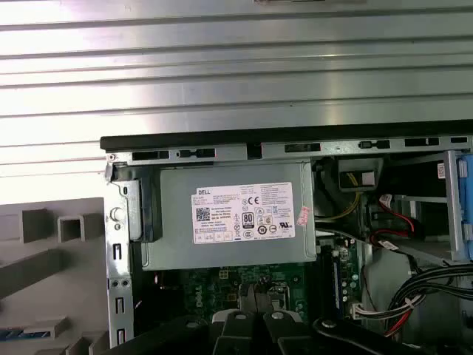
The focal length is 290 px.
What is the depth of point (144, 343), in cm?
8.7
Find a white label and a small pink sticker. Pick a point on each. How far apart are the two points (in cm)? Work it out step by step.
White label: at (240, 212), depth: about 22.4 cm
Small pink sticker: at (303, 218), depth: about 22.5 cm
Gap across the image: about 4.8 cm
Depth gap = 22.5 - 22.4 = 0.1 cm
Distance = sqrt(gap across the image^2 + depth gap^2) = sqrt(4.8^2 + 0.1^2) = 4.8 cm
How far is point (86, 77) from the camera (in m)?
0.38
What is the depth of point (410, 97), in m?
0.39
